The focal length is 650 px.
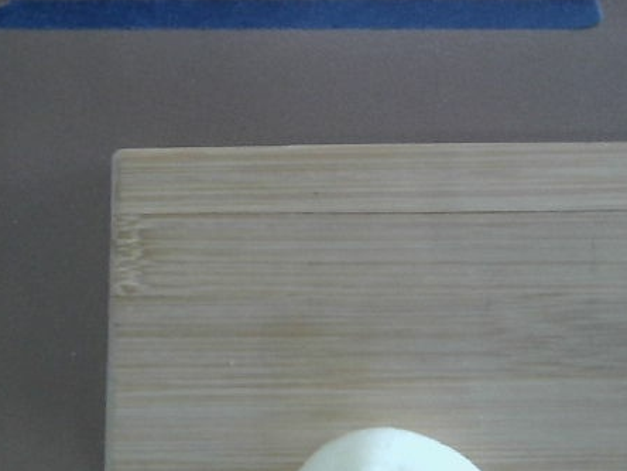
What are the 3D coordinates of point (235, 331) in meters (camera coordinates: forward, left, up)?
(0.181, 0.022, -0.027)

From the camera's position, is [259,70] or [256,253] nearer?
[256,253]

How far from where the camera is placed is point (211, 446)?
0.178 metres

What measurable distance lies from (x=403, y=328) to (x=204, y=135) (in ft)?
0.276

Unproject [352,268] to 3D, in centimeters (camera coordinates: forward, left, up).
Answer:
(18.4, -1.1, -0.9)

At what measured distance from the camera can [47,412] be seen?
0.194m

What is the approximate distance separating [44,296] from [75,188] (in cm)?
3.4

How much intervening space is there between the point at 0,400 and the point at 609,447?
17.5 cm

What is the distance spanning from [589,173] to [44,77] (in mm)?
166

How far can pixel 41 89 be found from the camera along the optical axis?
200mm

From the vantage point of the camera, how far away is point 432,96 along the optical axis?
8.07 inches

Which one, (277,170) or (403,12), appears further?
(403,12)

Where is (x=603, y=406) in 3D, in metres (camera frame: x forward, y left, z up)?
(0.183, -0.079, -0.047)

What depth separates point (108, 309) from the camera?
7.72 inches

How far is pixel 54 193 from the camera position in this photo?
19.9 centimetres

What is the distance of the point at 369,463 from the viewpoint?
15.7 centimetres

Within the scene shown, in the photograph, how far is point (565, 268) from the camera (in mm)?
186

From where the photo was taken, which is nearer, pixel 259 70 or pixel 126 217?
pixel 126 217

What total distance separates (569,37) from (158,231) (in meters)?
0.140

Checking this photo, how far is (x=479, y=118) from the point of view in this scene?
0.205 meters

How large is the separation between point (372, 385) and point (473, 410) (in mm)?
29
